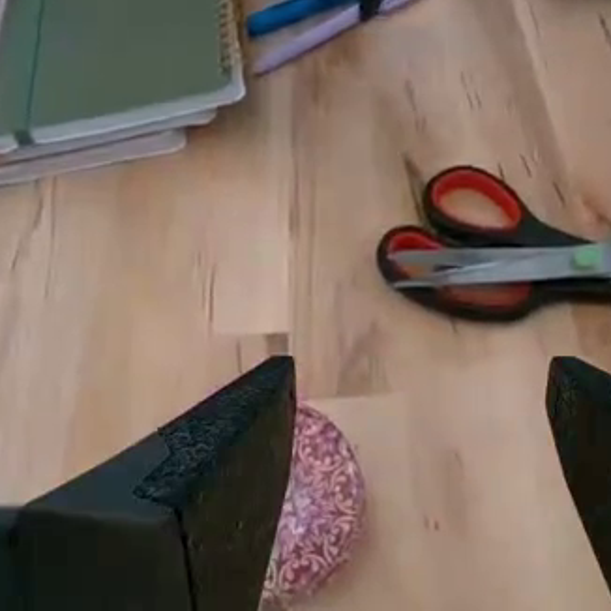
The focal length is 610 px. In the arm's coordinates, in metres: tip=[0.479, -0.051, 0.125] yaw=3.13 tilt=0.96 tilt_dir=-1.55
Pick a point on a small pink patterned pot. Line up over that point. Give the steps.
Small pink patterned pot: at (319, 527)
Going straight down, the gripper lands at: (422, 536)
Offset right in the image: about -0.031 m
Offset up in the image: about -0.005 m
Image right, in the arm's axes = (cos(yaw), sin(yaw)) = (cos(3.13), sin(3.13)) = (-1.000, 0.012)
Image up, in the arm's axes = (-sin(yaw), cos(yaw)) = (-0.012, -1.000)
Move = offset right * image right + offset up * image up = -0.031 * (-1.000, 0.012) + (-0.005) * (-0.012, -1.000) = (0.031, 0.005) m
Target = tip + move = (0.479, -0.051) + (0.031, 0.005) = (0.510, -0.046) m
Distance to move = sqrt(0.031^2 + 0.005^2) = 0.031 m
Lined up before moving (within 0.02 m)? 0.031 >= 0.02, so no
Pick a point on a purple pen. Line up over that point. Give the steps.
Purple pen: at (336, 21)
Going straight down, the gripper lands at: (422, 536)
Offset right in the image: about -0.036 m
Offset up in the image: about 0.280 m
Image right, in the arm's axes = (cos(yaw), sin(yaw)) = (cos(3.13), sin(3.13)) = (-1.000, 0.012)
Image up, in the arm's axes = (-sin(yaw), cos(yaw)) = (-0.012, -1.000)
Move = offset right * image right + offset up * image up = -0.036 * (-1.000, 0.012) + 0.280 * (-0.012, -1.000) = (0.033, -0.280) m
Target = tip + move = (0.479, -0.051) + (0.033, -0.280) = (0.512, -0.331) m
Distance to move = sqrt(0.033^2 + (-0.280)^2) = 0.282 m
Lined up before moving (within 0.02 m)? 0.282 >= 0.02, so no
